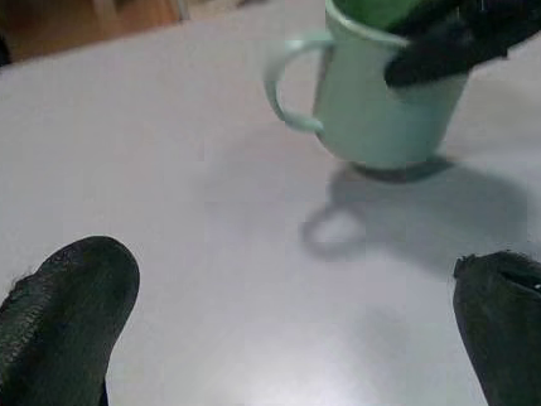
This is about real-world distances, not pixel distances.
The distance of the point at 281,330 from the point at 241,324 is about 2 cm.
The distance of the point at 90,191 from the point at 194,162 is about 8 cm.
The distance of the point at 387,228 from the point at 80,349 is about 24 cm.
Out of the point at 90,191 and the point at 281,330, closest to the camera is the point at 281,330.
